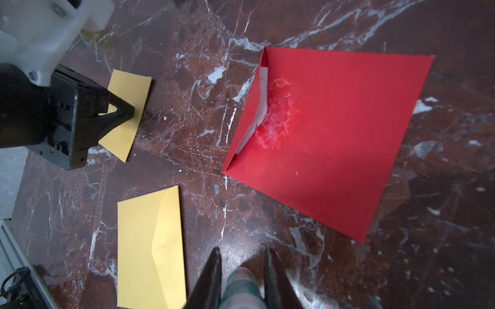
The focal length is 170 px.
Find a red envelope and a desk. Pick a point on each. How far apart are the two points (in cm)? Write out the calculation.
Red envelope: at (335, 139), depth ≈ 11.7 cm
Desk: at (200, 133), depth ≈ 17.7 cm
Difference across the image ≈ 10.5 cm
Depth difference = 17.7 − 11.7 = 6.0 cm
Straight-line distance = √(difference across the image² + depth difference²) = √(10.5² + 6.0²) = 12.1 cm
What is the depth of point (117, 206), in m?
0.226
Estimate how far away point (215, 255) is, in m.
0.087
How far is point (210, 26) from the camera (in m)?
0.192
